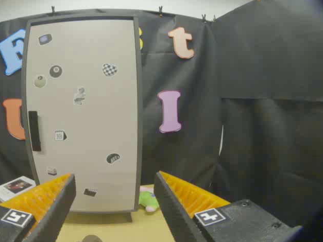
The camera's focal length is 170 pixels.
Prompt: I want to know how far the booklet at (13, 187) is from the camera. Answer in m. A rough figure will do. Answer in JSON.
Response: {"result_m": 0.50}

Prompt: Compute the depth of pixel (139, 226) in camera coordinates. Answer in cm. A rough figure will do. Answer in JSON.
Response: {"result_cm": 60}

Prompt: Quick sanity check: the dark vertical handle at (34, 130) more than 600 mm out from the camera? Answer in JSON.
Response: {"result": false}

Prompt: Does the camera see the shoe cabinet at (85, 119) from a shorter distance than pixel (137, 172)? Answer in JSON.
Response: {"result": true}

